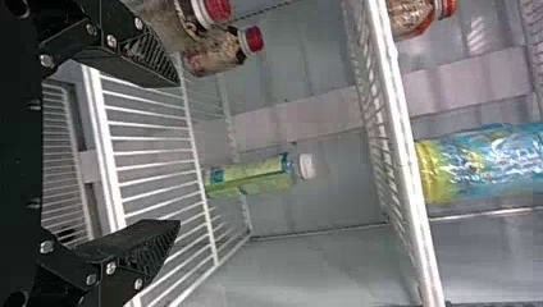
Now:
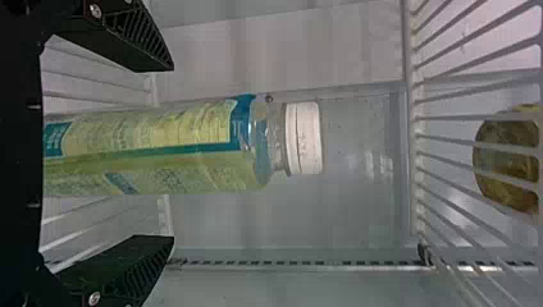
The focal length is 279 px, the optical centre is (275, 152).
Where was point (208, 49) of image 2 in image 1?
[260, 121]
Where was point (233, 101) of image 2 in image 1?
[281, 156]
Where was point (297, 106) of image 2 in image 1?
[303, 156]
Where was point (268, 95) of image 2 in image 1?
[293, 142]
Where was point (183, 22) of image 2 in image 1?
[245, 108]
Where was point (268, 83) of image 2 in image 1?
[293, 136]
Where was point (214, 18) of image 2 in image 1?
[261, 105]
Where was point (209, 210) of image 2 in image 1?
[268, 208]
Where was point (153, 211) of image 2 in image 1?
[238, 211]
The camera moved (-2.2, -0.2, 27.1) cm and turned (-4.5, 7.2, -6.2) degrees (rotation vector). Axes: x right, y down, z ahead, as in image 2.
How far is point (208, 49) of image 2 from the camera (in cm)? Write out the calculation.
Match in image 1: (260, 121)
Lens distortion: small
With the camera's turn undone = (260, 121) rotated by (4.5, -7.2, 6.2) degrees = (229, 95)
Disparity in y = 95 - 49 = 46 px
Pixels from centre = 95 - 152 = -57 px
Depth = (focal length * move down - pixels from centre * move ahead) / disparity = (279 * (-0.2) - (-57) * 27.1) / 46 = (-55.8 - (-1544.7)) / 46 = 1488.9 / 46 = 32.4 cm
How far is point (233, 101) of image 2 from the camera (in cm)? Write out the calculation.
Match in image 1: (281, 156)
Lens distortion: small
With the camera's turn undone = (281, 156) rotated by (4.5, -7.2, 6.2) degrees = (247, 133)
Disparity in y = 133 - 101 = 32 px
Pixels from centre = 133 - 152 = -19 px
Depth = (focal length * move down - pixels from centre * move ahead) / disparity = (279 * (-0.2) - (-19) * 27.1) / 32 = (-55.8 - (-514.9)) / 32 = 459.1 / 32 = 14.3 cm
